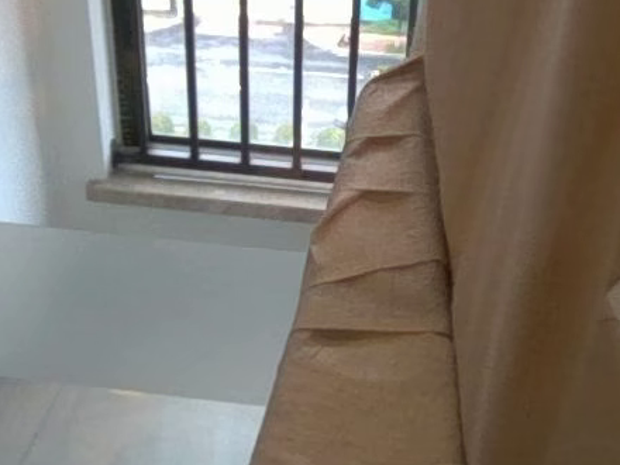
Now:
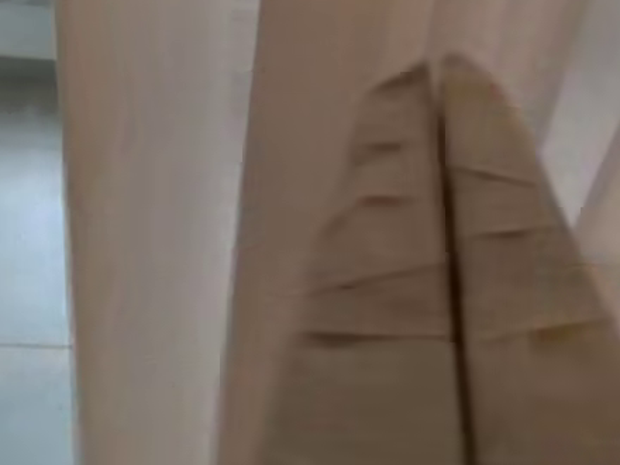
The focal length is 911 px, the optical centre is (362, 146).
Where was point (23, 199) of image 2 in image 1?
[203, 426]
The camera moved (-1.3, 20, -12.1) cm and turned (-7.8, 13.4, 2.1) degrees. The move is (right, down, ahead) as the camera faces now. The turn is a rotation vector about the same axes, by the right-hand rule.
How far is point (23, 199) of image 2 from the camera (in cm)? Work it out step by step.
Match in image 1: (203, 426)
Lens distortion: small
Without the rotation = (203, 426) rotated by (7.8, -13.4, -2.1) degrees = (-12, 319)
Shift in y = 319 - 199 = 120 px
Pixels from centre = 319 - 146 = 173 px
Depth = (focal length · move down - pixels from centre · move ahead) / shift = (911 · 20 - 173 · (-12.1)) / 120 = (18220 - (-2093.3)) / 120 = 20313.3 / 120 = 169.3 cm
